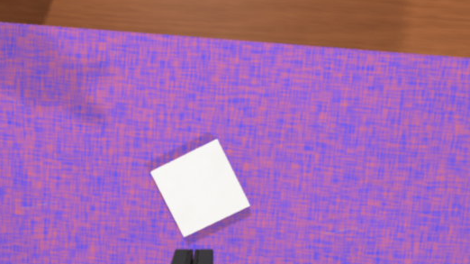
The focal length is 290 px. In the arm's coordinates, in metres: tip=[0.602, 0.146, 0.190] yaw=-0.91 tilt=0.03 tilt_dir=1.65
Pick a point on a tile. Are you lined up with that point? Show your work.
Tile: at (200, 187)
Spot straight below the gripper: (207, 201)
Error right in the picture ≈ -0.006 m
Error up in the picture ≈ 0.011 m
Picture right, in the arm's axes = (cos(yaw), sin(yaw)) = (cos(-0.91), sin(-0.91)) = (0.614, -0.790)
Picture up, in the arm's axes = (-sin(yaw), cos(yaw)) = (0.790, 0.614)
Move = error right × picture right + error up × picture up = -0.006 × (0.614, -0.790) + 0.011 × (0.790, 0.614) = (0.005, 0.011) m
Goal = tip + move = (0.602, 0.146) + (0.005, 0.011) = (0.607, 0.157) m
Distance to move = √(0.005² + 0.011²) = 0.012 m
Lined up (within 0.02 m)? 0.012 < 0.02, so yes
